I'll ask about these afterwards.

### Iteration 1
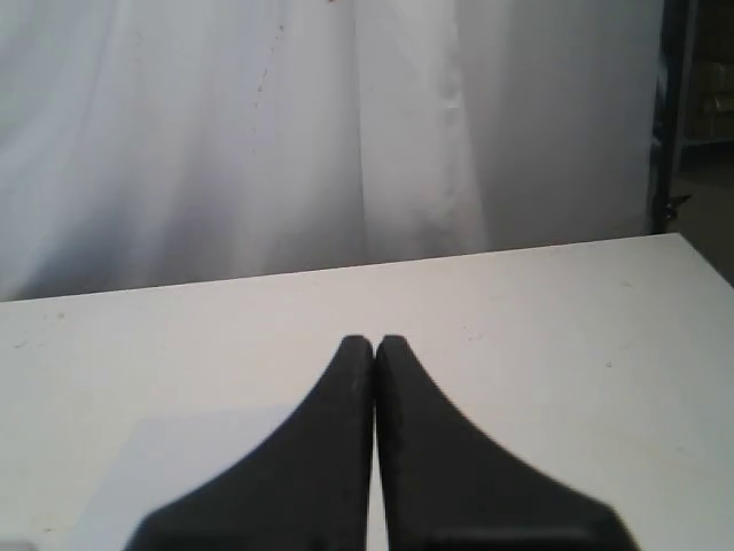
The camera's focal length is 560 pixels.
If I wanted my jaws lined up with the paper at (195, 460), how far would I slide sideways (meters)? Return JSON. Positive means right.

{"right_m": -0.137}


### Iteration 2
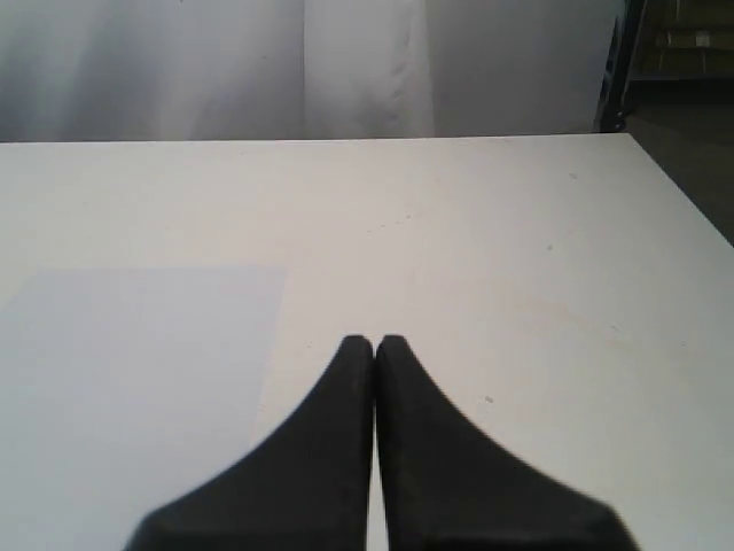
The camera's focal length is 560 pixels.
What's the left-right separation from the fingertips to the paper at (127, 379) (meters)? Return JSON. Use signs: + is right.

{"right_m": -0.150}

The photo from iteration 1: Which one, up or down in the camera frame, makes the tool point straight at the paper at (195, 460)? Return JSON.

{"answer": "down"}

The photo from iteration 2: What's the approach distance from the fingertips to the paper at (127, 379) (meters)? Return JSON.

{"answer_m": 0.211}

